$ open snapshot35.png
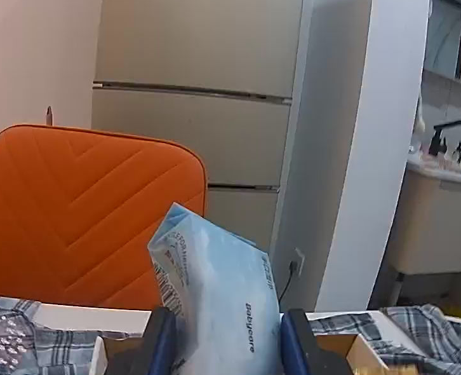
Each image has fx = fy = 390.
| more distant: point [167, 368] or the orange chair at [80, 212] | The orange chair at [80, 212]. |
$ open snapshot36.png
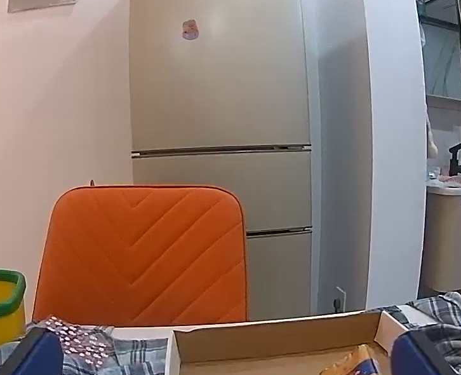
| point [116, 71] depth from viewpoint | 58.6 inches. |
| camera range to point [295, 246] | 45.1 inches. |
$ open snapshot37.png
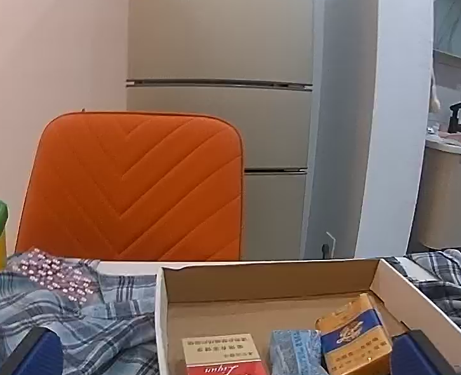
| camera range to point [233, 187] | 20.3 inches. |
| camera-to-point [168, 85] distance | 39.9 inches. |
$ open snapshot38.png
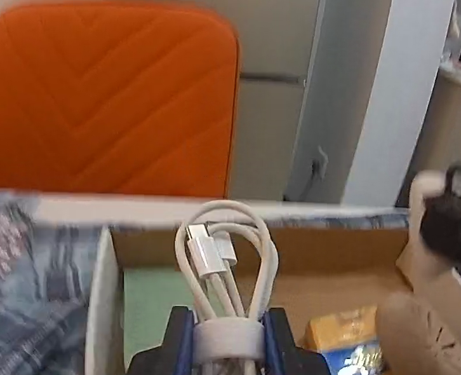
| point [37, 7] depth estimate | 15.4 inches. |
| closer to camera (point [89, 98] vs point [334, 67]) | Point [89, 98]. |
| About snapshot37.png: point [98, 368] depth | 10.1 inches. |
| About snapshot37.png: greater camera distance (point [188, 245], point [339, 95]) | Point [339, 95]. |
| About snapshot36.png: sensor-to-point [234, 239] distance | 21.2 inches. |
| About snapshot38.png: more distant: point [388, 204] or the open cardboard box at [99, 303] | Point [388, 204]. |
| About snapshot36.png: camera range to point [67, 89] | 57.6 inches. |
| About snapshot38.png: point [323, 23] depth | 54.9 inches. |
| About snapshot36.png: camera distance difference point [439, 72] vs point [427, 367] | 64.1 inches. |
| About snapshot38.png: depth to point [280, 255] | 10.9 inches. |
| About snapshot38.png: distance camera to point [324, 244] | 11.0 inches. |
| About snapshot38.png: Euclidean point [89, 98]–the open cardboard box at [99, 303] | 10.9 inches. |
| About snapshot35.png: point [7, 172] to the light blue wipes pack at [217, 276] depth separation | 14.6 inches. |
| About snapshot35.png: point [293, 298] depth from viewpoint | 58.8 inches. |
